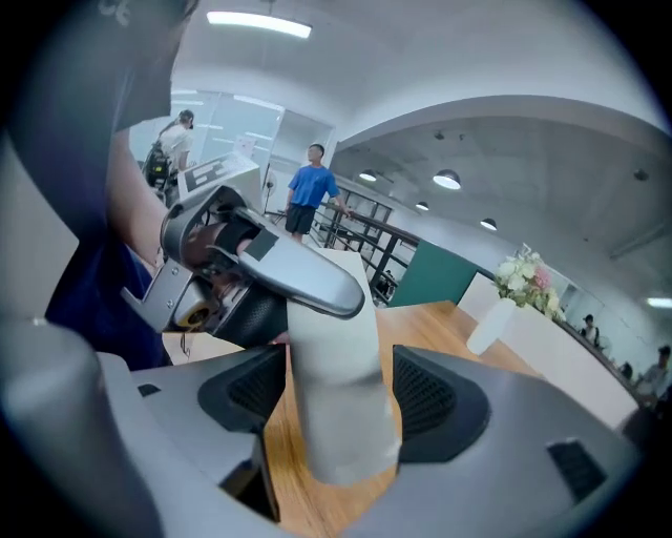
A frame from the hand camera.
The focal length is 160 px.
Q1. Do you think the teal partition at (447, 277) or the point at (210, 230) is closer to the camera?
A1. The point at (210, 230).

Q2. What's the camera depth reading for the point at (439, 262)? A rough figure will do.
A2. 85 cm.

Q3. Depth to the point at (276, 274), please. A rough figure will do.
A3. 8 cm.

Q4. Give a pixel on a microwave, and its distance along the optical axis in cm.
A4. Microwave not visible.

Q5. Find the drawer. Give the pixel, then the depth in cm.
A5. Drawer not found.

